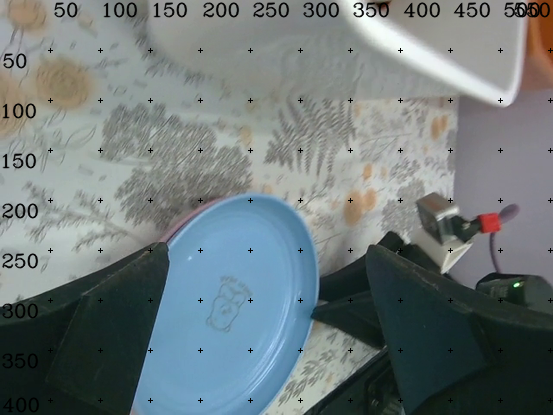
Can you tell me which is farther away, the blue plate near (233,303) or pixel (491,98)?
The blue plate near (233,303)
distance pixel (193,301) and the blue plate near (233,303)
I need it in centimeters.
4.1 cm
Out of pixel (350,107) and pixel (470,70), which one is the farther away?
Pixel (350,107)
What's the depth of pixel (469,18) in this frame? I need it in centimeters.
28.7 cm
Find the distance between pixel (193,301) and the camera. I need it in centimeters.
26.0 cm
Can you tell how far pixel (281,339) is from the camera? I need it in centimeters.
33.0 cm
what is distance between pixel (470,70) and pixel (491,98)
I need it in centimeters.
7.5 cm
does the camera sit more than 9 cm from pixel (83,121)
Yes
